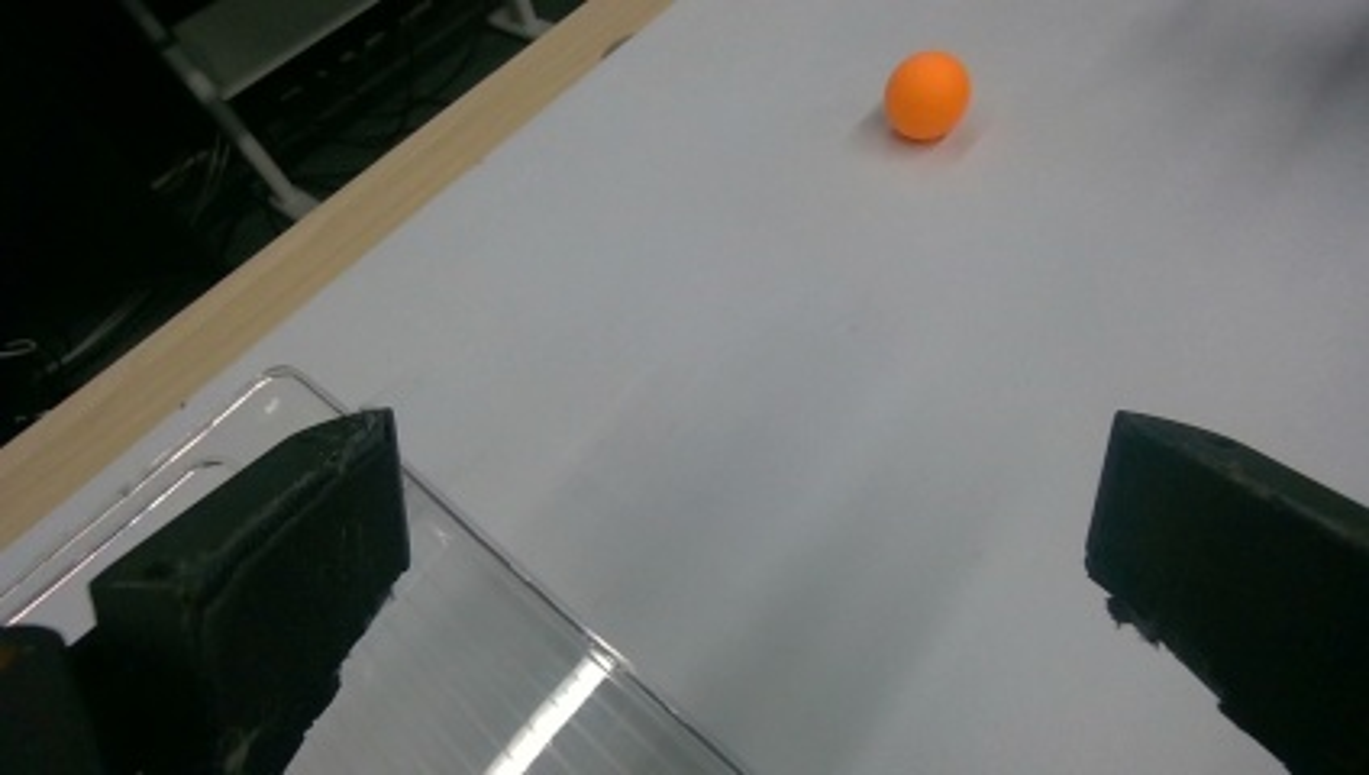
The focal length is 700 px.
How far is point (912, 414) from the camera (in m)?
0.276
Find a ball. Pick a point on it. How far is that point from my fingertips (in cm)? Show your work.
Where the fingertips would meet: at (744, 434), depth ≈ 11.4 cm
Ball: at (928, 95), depth ≈ 33.0 cm
Ahead = object depth - fingertip depth = 33.0 - 11.4 = 21.6 cm
Right of the fingertips ≈ 10.6 cm
Down from the fingertips ≈ -14.6 cm
Straight-line distance = sqrt(ahead^2 + right^2 + down^2) = sqrt(21.6^2 + 10.6^2 + (-14.6)^2) = 28.1 cm
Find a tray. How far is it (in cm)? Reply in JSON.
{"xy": [466, 644], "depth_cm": 25.4}
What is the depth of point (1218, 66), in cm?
35.6
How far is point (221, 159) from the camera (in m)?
1.735
